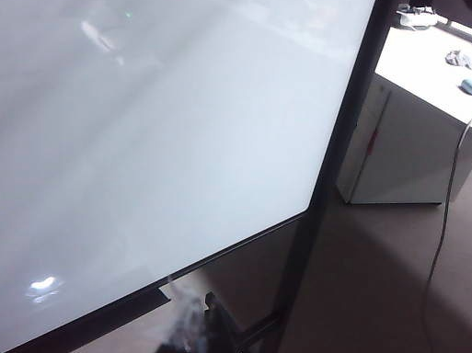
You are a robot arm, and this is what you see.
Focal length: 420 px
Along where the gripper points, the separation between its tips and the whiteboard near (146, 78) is 33 cm.
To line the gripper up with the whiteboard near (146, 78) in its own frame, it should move 9 cm left and 6 cm down.
